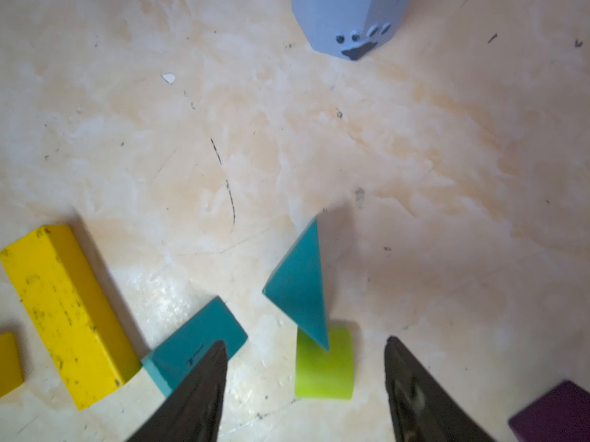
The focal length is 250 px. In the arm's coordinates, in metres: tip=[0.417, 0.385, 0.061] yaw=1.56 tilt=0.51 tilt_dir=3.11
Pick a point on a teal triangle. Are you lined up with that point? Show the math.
Teal triangle: at (293, 289)
Going straight down, the gripper lands at: (302, 339)
Offset right in the image ≈ -0.004 m
Offset up in the image ≈ 0.021 m
Image right, in the arm's axes = (cos(yaw), sin(yaw)) = (cos(1.56), sin(1.56)) = (0.011, 1.000)
Image up, in the arm's axes = (-sin(yaw), cos(yaw)) = (-1.000, 0.011)
Move = offset right × image right + offset up × image up = -0.004 × (0.011, 1.000) + 0.021 × (-1.000, 0.011) = (-0.021, -0.004) m
Target = tip + move = (0.417, 0.385) + (-0.021, -0.004) = (0.396, 0.381) m
Distance to move = √((-0.021)² + (-0.004)²) = 0.021 m
Lined up (within 0.02 m)? 0.021 ≥ 0.02, so no
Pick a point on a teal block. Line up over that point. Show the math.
Teal block: at (170, 361)
Going straight down, the gripper lands at: (302, 339)
Offset right in the image ≈ -0.063 m
Offset up in the image ≈ -0.013 m
Image right, in the arm's axes = (cos(yaw), sin(yaw)) = (cos(1.56), sin(1.56)) = (0.011, 1.000)
Image up, in the arm's axes = (-sin(yaw), cos(yaw)) = (-1.000, 0.011)
Move = offset right × image right + offset up × image up = -0.063 × (0.011, 1.000) + (-0.013) × (-1.000, 0.011) = (0.012, -0.063) m
Target = tip + move = (0.417, 0.385) + (0.012, -0.063) = (0.429, 0.322) m
Distance to move = √(0.012² + (-0.063)²) = 0.064 m
Already lined up (within 0.02 m)? 0.064 ≥ 0.02, so no
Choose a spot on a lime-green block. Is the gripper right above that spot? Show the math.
Lime-green block: at (323, 369)
Going straight down, the gripper lands at: (302, 339)
Offset right in the image ≈ 0.011 m
Offset up in the image ≈ -0.019 m
Image right, in the arm's axes = (cos(yaw), sin(yaw)) = (cos(1.56), sin(1.56)) = (0.011, 1.000)
Image up, in the arm's axes = (-sin(yaw), cos(yaw)) = (-1.000, 0.011)
Move = offset right × image right + offset up × image up = 0.011 × (0.011, 1.000) + (-0.019) × (-1.000, 0.011) = (0.019, 0.011) m
Target = tip + move = (0.417, 0.385) + (0.019, 0.011) = (0.436, 0.396) m
Distance to move = √(0.019² + 0.011²) = 0.022 m
Lined up (within 0.02 m)? 0.022 ≥ 0.02, so no
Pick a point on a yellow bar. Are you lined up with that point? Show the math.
Yellow bar: at (45, 263)
Going straight down, the gripper lands at: (302, 339)
Offset right in the image ≈ -0.134 m
Offset up in the image ≈ 0.029 m
Image right, in the arm's axes = (cos(yaw), sin(yaw)) = (cos(1.56), sin(1.56)) = (0.011, 1.000)
Image up, in the arm's axes = (-sin(yaw), cos(yaw)) = (-1.000, 0.011)
Move = offset right × image right + offset up × image up = -0.134 × (0.011, 1.000) + 0.029 × (-1.000, 0.011) = (-0.030, -0.134) m
Target = tip + move = (0.417, 0.385) + (-0.030, -0.134) = (0.387, 0.251) m
Distance to move = √((-0.030)² + (-0.134)²) = 0.137 m
Lined up (within 0.02 m)? 0.137 ≥ 0.02, so no
